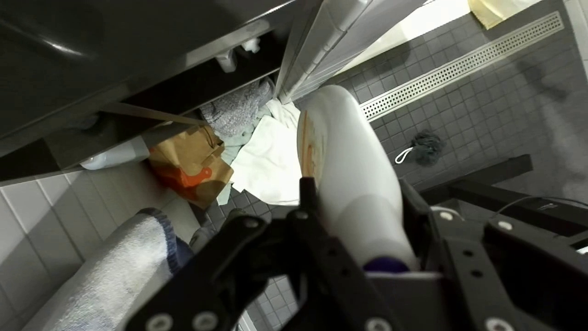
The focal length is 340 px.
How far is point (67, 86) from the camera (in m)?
0.271
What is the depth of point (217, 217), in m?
1.262
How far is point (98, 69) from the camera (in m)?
0.271
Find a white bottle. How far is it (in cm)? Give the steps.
Position in the image: (352, 156)
Edge pixels: (320, 199), (392, 167)
Apparent span = √((392 - 320)² + (199 - 167)²) = 79 px
Real span ≈ 3.6 cm
Depth = focal length · real span / apparent span = 340 · 3.6 / 79 = 15.5 cm
